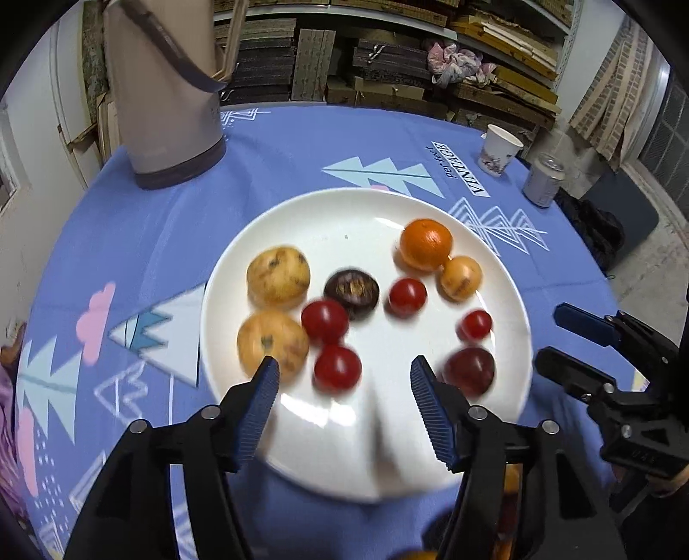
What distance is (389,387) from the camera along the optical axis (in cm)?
18.0

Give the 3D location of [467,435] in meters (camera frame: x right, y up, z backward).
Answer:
(0.038, -0.044, -0.068)

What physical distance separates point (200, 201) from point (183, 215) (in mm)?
29

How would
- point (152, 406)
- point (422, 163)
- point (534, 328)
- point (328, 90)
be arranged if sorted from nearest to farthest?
point (152, 406), point (534, 328), point (422, 163), point (328, 90)

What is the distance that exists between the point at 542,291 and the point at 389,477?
0.277 metres

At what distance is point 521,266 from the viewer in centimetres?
27.9

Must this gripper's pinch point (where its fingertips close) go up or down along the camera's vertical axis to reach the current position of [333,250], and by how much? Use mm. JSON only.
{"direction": "up", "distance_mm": 74}

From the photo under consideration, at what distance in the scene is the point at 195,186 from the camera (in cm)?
28.7

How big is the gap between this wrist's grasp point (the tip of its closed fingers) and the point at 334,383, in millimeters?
32

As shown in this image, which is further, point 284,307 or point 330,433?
point 284,307

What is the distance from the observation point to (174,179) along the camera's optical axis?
0.925ft

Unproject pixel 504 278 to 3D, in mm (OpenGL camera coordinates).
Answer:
(147, 15, -216)

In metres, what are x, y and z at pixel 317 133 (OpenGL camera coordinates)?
(-0.048, 0.267, -0.383)

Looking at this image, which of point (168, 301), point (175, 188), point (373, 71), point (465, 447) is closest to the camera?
point (465, 447)

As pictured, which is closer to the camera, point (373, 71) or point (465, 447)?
point (465, 447)

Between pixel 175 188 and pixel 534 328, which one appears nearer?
pixel 534 328

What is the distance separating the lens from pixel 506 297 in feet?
0.691

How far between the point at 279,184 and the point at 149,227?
169 millimetres

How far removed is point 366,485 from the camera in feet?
0.401

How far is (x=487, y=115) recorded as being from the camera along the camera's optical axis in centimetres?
102.4

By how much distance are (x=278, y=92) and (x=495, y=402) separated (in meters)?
1.383

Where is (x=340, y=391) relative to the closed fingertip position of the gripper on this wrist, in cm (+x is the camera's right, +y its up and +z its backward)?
(-0.3, -2.6, -2.7)

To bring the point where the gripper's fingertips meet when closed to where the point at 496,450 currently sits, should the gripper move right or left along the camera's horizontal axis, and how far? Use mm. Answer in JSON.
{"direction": "right", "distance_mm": 43}

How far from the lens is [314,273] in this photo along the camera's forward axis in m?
0.223

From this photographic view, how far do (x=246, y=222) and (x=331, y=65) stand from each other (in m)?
1.608

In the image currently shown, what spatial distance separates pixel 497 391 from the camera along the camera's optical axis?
172 mm

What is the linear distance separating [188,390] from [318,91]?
1342mm
